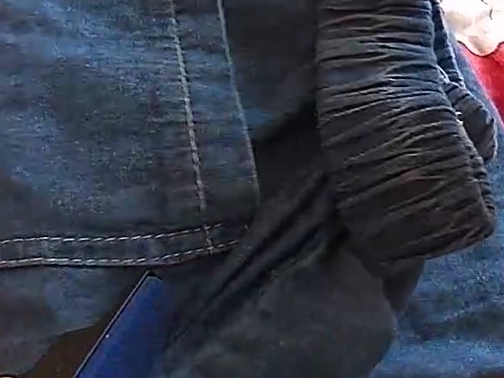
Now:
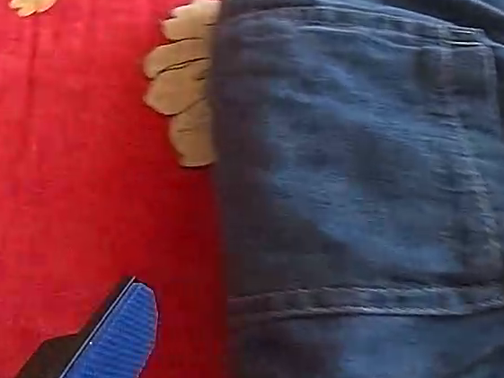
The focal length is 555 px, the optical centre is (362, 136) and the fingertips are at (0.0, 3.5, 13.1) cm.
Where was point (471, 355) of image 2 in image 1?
[177, 311]
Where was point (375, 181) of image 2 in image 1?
[73, 119]
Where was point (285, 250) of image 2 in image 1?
out of view
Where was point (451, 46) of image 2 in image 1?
out of view
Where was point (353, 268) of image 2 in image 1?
[42, 215]
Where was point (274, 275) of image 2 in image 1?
out of view
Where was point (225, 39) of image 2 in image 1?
out of view
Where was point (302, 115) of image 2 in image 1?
[7, 57]
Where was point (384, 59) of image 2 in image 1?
out of view
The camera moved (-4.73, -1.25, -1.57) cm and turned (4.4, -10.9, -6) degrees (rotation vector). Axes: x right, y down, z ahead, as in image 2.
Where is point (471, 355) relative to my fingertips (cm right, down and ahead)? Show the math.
Same point in image 1: (177, 311)
Lens distortion: too large to triangulate
Estimated depth ≈ 12.0 cm
Right of the camera ≈ 2.5 cm
Down from the camera ≈ 5.1 cm
Offset = (right, down, depth) - fingertips = (2.5, 5.1, 12.0) - (0.0, 3.5, 13.1) = (2.5, 1.6, -1.1) cm
Would the fingertips close on that exact spot? maybe
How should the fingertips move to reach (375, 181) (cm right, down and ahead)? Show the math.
Same point in image 1: (73, 119)
Lens distortion: too large to triangulate
Estimated depth ≈ 14.4 cm
Right of the camera = (x - centre x) × depth / focal length = (375 - 362) × 14.4 / 555 = 0.3 cm
Down from the camera = (y - centre y) × depth / focal length = (181 - 136) × 14.4 / 555 = 1.2 cm
Offset = (right, down, depth) - fingertips = (0.3, 1.2, 14.4) - (0.0, 3.5, 13.1) = (0.3, -2.3, 1.3) cm
Would the fingertips close on that exact spot? no
